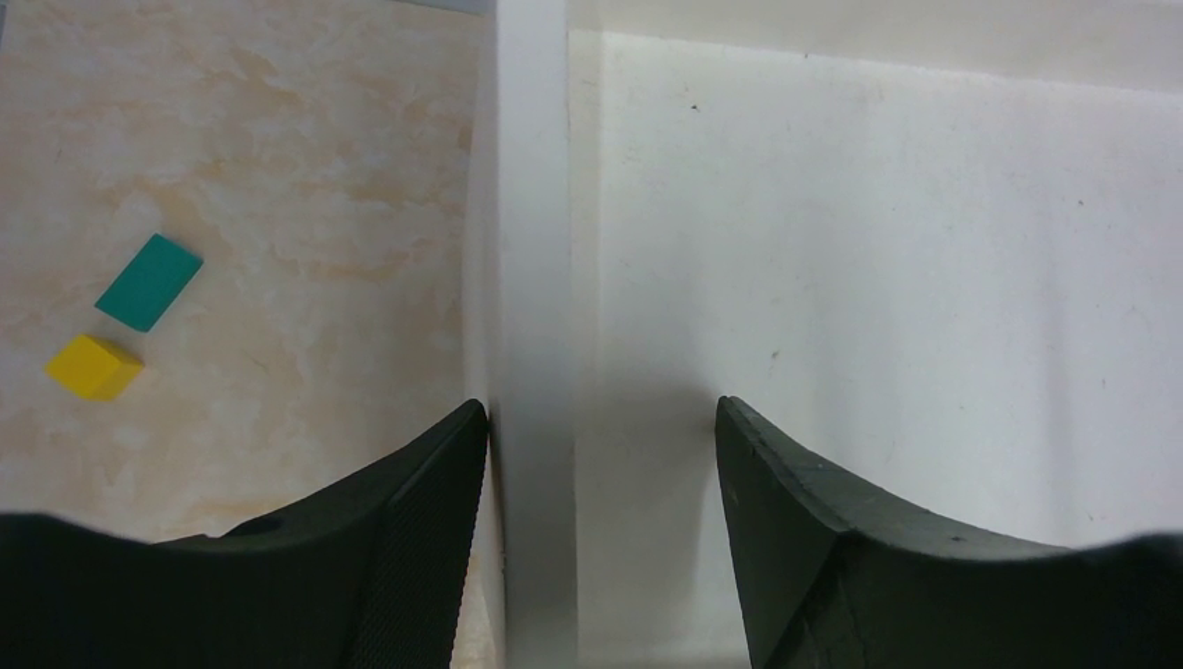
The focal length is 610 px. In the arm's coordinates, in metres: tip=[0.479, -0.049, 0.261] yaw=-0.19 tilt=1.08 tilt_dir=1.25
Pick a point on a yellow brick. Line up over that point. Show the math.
Yellow brick: at (92, 368)
Spot straight below the gripper: (601, 412)
Error right in the image ≈ -0.216 m
Error up in the image ≈ 0.033 m
Image right, in the arm's axes = (cos(yaw), sin(yaw)) = (cos(-0.19), sin(-0.19)) = (0.982, -0.189)
Image up, in the arm's axes = (-sin(yaw), cos(yaw)) = (0.189, 0.982)
Move = error right · image right + error up · image up = -0.216 · (0.982, -0.189) + 0.033 · (0.189, 0.982) = (-0.206, 0.073) m
New position = tip + move = (0.479, -0.049) + (-0.206, 0.073) = (0.273, 0.024) m
Length of the move = √((-0.206)² + 0.073²) = 0.219 m
Lined up before moving (within 0.02 m)? 0.219 ≥ 0.02, so no
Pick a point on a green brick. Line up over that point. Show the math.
Green brick: at (162, 268)
Spot straight below the gripper: (601, 412)
Error right in the image ≈ -0.197 m
Error up in the image ≈ 0.091 m
Image right, in the arm's axes = (cos(yaw), sin(yaw)) = (cos(-0.19), sin(-0.19)) = (0.982, -0.189)
Image up, in the arm's axes = (-sin(yaw), cos(yaw)) = (0.189, 0.982)
Move = error right · image right + error up · image up = -0.197 · (0.982, -0.189) + 0.091 · (0.189, 0.982) = (-0.176, 0.127) m
New position = tip + move = (0.479, -0.049) + (-0.176, 0.127) = (0.303, 0.078) m
Length of the move = √((-0.176)² + 0.127²) = 0.217 m
Lined up before moving (within 0.02 m)? 0.217 ≥ 0.02, so no
